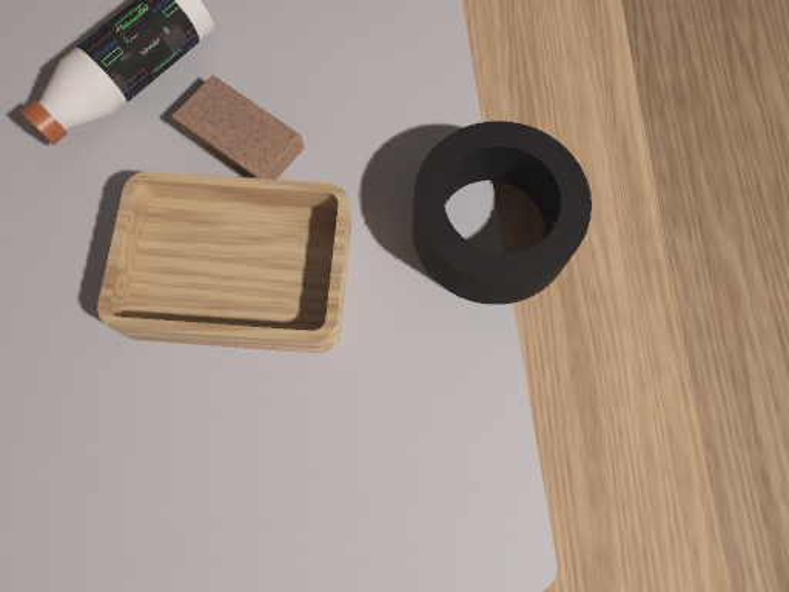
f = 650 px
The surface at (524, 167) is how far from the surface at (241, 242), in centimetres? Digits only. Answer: 20
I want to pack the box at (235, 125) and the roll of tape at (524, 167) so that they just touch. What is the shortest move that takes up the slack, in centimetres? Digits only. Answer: 9
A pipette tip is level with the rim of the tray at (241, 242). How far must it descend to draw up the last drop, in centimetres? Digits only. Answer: 3
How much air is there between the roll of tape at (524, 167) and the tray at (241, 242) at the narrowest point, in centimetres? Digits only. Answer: 4
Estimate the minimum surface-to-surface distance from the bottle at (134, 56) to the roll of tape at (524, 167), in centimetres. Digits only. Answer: 20
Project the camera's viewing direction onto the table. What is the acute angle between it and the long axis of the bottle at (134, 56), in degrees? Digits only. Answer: 42
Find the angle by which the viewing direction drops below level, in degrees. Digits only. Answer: 72
